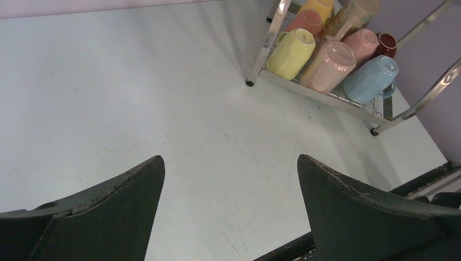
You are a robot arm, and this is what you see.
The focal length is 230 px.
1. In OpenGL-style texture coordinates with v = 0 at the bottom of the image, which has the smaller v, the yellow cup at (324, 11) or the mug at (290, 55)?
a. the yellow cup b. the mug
b.
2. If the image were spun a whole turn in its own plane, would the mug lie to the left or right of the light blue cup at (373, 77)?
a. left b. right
a.
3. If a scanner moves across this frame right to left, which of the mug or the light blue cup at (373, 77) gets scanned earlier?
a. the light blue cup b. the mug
a.
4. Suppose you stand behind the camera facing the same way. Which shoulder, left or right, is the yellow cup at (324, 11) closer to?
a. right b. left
a.
